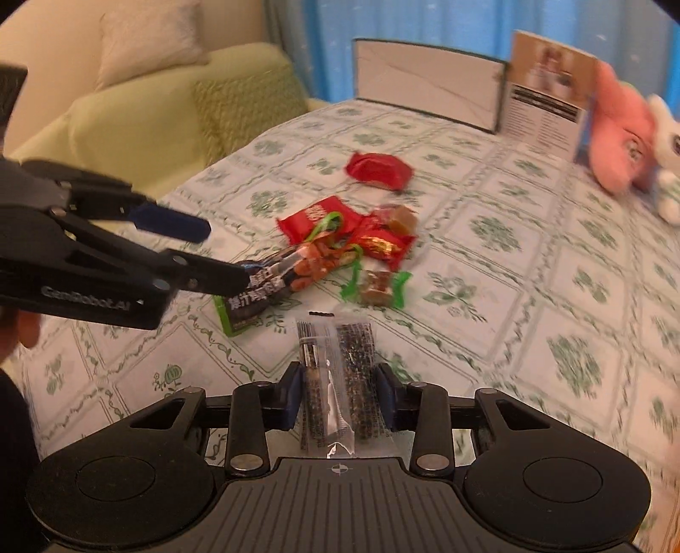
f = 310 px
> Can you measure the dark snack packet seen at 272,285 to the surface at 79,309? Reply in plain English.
Approximately 13.4 centimeters.
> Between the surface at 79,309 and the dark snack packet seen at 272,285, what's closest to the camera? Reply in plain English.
The closer one is the surface at 79,309.
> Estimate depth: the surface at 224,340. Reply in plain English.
About 20.0 centimeters.
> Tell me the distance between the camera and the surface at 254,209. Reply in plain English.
29.7 centimeters from the camera.
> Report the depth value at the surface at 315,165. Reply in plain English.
It's roughly 34.8 centimeters from the lens.
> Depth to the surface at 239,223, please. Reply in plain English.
I'd estimate 28.3 centimeters.
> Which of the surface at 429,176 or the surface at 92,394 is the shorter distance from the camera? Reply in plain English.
Closer: the surface at 92,394
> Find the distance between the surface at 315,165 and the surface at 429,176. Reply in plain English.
Best guess: 13.0 centimeters.
